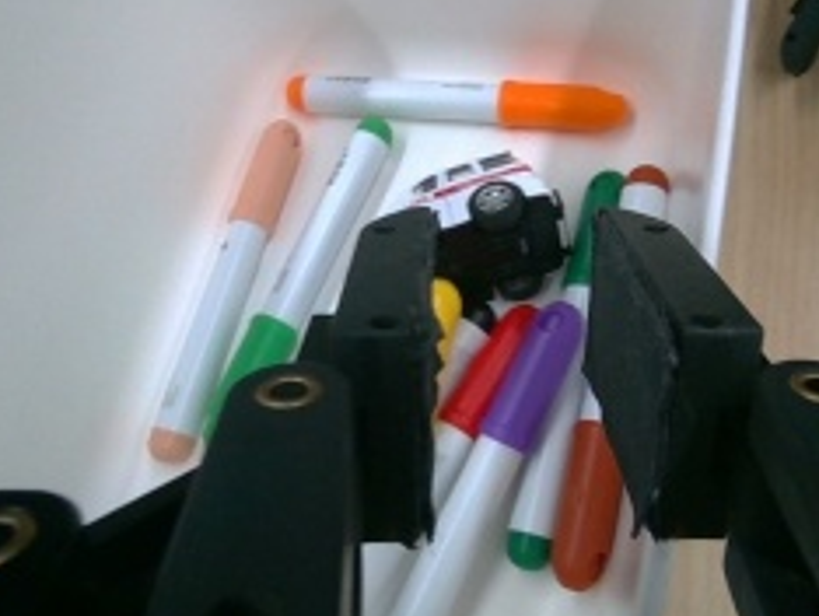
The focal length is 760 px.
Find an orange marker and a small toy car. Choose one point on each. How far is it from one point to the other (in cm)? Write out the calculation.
Orange marker: at (509, 103), depth ≈ 27.8 cm
Small toy car: at (502, 225), depth ≈ 22.6 cm
Offset across the image ≈ 5.0 cm
Depth offset = 27.8 − 22.6 = 5.2 cm
Total distance = √(offset across the image² + depth offset²) = √(5.0² + 5.2²) = 7.2 cm
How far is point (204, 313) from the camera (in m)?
0.269
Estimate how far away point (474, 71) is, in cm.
29.2
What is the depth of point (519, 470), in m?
0.231
